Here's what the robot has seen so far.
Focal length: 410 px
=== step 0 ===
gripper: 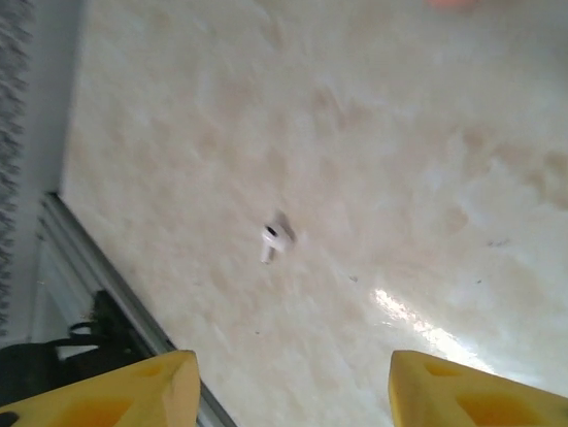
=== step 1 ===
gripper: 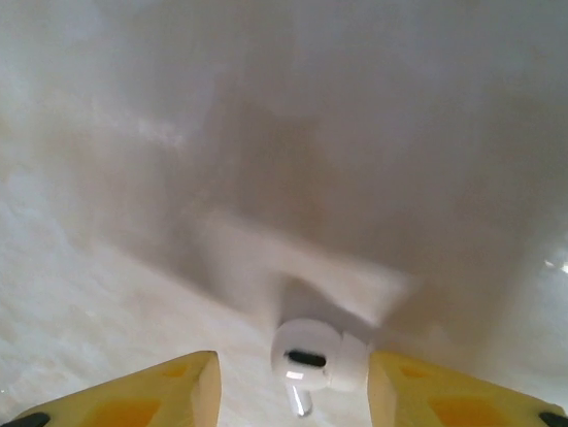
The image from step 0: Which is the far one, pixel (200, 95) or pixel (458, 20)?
Pixel (200, 95).

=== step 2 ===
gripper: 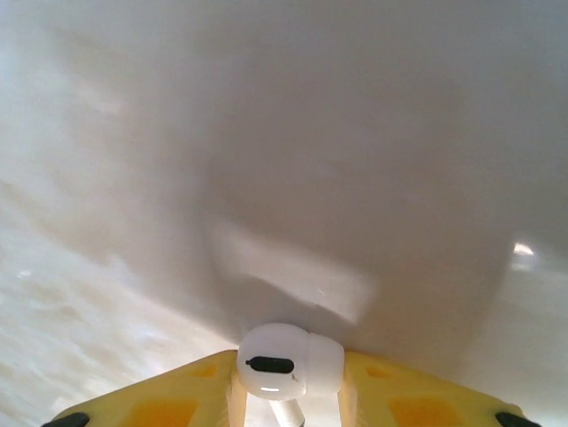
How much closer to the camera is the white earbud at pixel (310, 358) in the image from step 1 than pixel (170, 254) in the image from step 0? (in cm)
29.0 centimeters.

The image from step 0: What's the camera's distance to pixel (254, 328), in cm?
30.7 centimeters.

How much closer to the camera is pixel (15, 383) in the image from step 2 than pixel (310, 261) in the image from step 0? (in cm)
10.9 centimeters.

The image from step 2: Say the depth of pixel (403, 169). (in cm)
6.1 centimeters.

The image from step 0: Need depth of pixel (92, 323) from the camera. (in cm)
47.8 centimeters.

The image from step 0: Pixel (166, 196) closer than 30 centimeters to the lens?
No.

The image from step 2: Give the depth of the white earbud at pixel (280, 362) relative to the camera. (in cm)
8.4 centimeters.

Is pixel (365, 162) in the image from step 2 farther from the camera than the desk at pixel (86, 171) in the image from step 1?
No.

